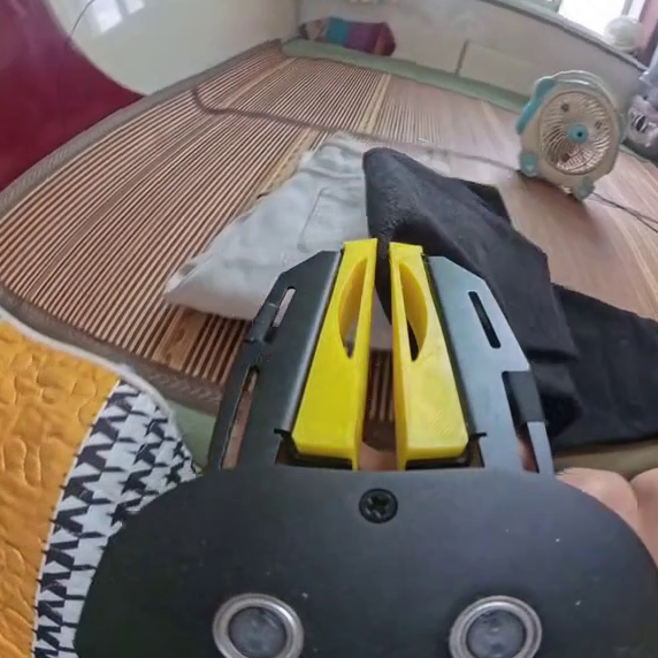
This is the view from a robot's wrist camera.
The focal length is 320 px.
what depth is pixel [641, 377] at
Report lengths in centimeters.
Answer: 43.1 cm or so.
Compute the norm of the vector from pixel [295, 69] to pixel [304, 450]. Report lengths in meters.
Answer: The distance is about 1.525 m.
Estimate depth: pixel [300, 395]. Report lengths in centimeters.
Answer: About 7.8 cm.
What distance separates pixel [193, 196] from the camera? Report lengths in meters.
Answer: I'd say 0.597 m.
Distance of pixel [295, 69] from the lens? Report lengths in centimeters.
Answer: Its depth is about 109.8 cm.
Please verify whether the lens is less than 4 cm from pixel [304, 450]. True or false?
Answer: False.
